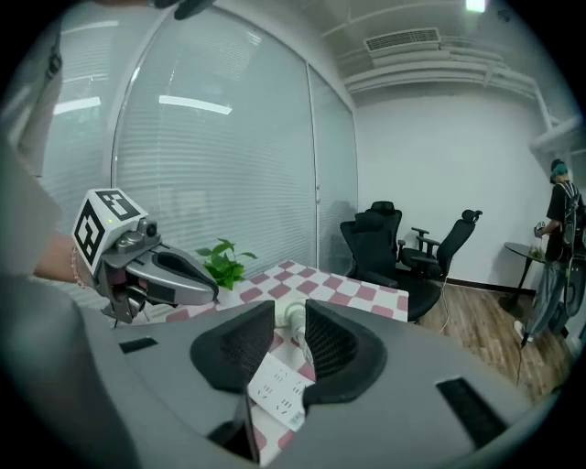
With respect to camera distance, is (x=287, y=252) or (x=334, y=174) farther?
(x=334, y=174)

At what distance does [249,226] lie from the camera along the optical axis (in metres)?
0.637

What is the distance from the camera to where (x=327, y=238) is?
4.050 ft

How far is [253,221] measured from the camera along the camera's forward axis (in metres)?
0.649

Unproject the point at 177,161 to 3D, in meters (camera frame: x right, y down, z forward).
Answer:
(-0.410, -0.246, 0.377)

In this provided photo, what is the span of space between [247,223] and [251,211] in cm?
5.9

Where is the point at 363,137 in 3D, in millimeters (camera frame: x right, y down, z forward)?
(1094, -1440, 1776)

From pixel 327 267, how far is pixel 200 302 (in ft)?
4.180

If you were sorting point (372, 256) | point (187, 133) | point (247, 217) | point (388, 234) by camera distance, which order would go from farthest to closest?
point (388, 234)
point (372, 256)
point (247, 217)
point (187, 133)

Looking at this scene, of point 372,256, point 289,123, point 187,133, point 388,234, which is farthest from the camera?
point 388,234

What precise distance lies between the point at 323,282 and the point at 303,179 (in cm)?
67.6

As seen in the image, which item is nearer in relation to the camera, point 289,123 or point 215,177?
point 215,177

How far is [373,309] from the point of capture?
0.353 m

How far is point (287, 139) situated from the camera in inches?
29.69

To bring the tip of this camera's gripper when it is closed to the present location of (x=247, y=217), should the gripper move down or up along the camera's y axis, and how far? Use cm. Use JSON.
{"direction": "up", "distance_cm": 11.6}

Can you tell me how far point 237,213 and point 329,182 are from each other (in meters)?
0.888

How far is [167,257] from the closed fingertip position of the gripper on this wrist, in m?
0.169

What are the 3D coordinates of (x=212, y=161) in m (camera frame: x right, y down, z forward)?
(-0.319, -0.276, 0.475)

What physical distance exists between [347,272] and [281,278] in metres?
1.574

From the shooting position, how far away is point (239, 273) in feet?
1.319

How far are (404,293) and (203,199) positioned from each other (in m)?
0.811

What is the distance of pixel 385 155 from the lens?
1658mm

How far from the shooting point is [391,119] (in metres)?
1.456

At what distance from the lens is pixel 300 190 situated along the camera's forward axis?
0.895m

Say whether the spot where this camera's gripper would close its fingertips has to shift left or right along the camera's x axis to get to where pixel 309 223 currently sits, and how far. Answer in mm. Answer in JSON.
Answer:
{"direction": "right", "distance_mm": 130}

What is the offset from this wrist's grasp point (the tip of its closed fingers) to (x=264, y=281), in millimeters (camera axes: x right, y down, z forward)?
(-112, 155, 440)

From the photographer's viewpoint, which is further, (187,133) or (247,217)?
(247,217)
